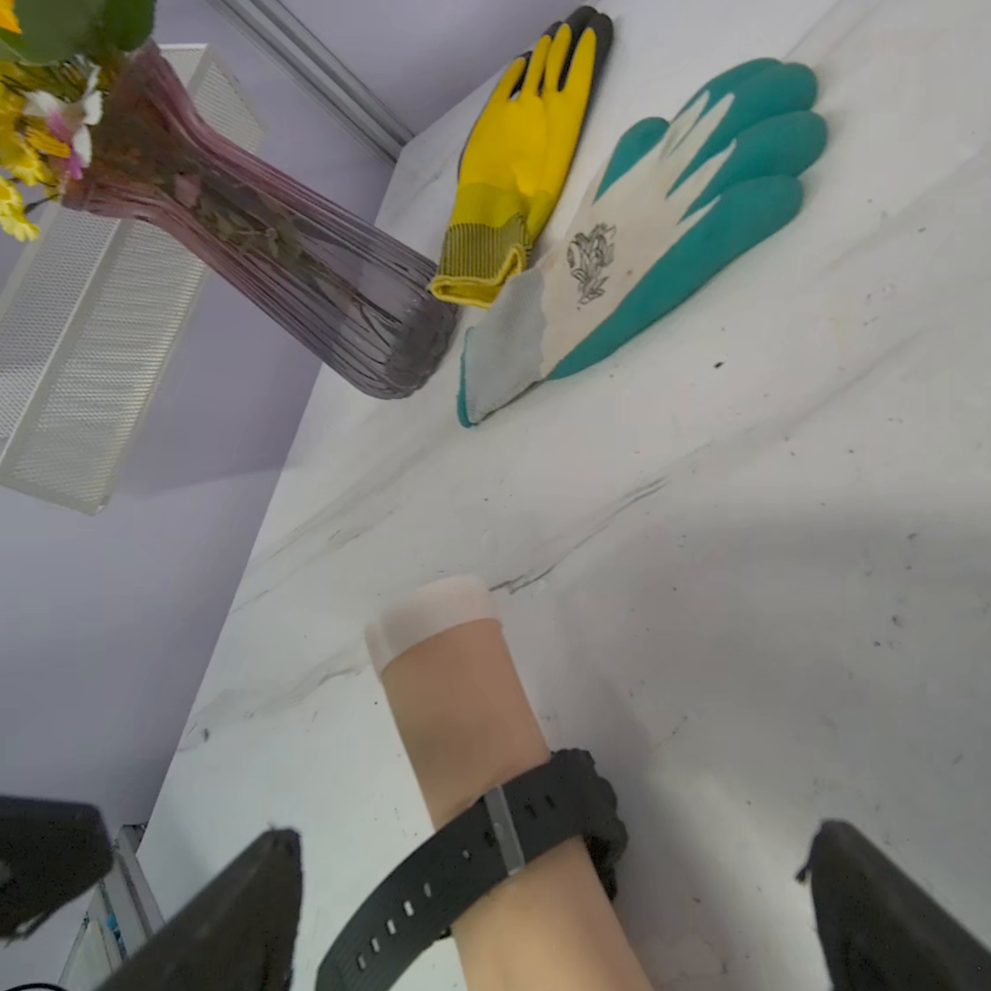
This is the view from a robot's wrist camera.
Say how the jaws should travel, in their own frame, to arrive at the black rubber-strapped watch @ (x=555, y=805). right 1 millimeter, down 64 millimeters, forward 62 millimeters
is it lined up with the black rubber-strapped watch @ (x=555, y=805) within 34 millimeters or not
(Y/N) N
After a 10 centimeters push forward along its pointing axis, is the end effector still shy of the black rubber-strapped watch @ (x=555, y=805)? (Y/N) N
